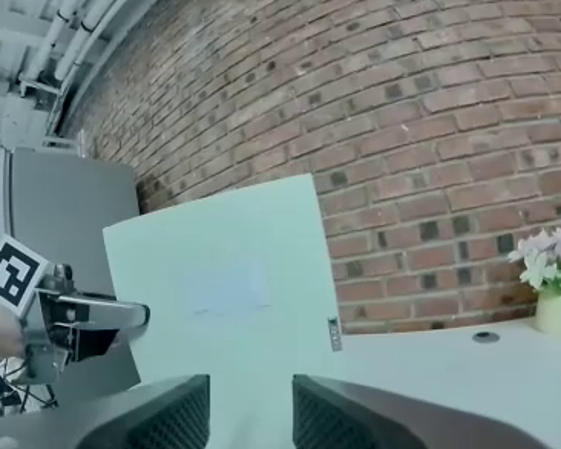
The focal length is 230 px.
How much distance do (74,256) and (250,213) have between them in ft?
2.497

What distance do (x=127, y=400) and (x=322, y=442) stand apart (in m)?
0.080

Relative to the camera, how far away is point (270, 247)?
20.2 centimetres

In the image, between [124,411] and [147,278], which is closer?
[124,411]

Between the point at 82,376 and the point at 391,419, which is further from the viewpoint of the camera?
the point at 82,376

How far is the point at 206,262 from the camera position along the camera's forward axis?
21.0cm

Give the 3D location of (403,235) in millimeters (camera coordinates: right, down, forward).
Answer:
(297, 19, 539)

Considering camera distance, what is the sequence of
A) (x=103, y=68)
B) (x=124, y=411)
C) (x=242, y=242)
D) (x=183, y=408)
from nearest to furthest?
(x=124, y=411)
(x=183, y=408)
(x=242, y=242)
(x=103, y=68)

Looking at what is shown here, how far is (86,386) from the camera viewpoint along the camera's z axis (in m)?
0.468

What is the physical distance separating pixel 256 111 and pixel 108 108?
1117 mm

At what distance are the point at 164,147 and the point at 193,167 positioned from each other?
0.214m

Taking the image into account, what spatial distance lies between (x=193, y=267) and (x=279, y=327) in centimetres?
10.0

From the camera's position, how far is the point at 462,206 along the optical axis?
48.3 cm

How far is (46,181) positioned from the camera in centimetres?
55.0

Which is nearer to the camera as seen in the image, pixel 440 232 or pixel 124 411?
pixel 124 411

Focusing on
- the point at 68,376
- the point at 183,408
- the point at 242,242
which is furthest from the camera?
the point at 68,376

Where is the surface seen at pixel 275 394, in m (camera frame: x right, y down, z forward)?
(-0.001, 0.164, 0.190)

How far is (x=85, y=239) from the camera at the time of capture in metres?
0.638

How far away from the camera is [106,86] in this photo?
117.5 centimetres

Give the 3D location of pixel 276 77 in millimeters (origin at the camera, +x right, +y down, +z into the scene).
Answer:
(-2, -457, 681)

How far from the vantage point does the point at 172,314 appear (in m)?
0.213

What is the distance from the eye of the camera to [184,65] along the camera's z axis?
0.853 meters

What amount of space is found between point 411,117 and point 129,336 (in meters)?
0.707
